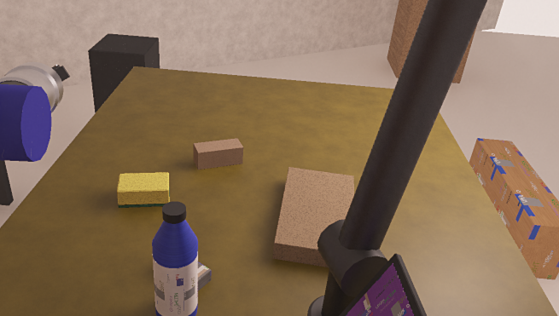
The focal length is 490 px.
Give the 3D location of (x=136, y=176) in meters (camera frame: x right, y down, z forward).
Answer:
(-0.271, 0.036, 0.917)

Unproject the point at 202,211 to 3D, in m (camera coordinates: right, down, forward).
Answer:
(-0.143, 0.100, 0.907)

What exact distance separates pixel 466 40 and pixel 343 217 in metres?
0.456

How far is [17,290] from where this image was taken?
0.704 m

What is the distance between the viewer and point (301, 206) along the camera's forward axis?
891 mm

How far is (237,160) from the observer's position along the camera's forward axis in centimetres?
105.4

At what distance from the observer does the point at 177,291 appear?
64.5cm

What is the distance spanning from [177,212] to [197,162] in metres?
0.422

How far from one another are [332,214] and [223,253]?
8.16 inches

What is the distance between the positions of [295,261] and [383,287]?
274 millimetres

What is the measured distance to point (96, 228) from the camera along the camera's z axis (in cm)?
83.7

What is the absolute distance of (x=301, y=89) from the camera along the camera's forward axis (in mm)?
1449

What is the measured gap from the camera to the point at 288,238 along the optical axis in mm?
811

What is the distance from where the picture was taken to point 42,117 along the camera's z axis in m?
0.436

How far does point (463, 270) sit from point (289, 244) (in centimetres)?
29.6

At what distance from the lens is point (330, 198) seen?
0.923 metres

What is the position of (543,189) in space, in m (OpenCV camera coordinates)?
(1.068, 0.128, 2.065)
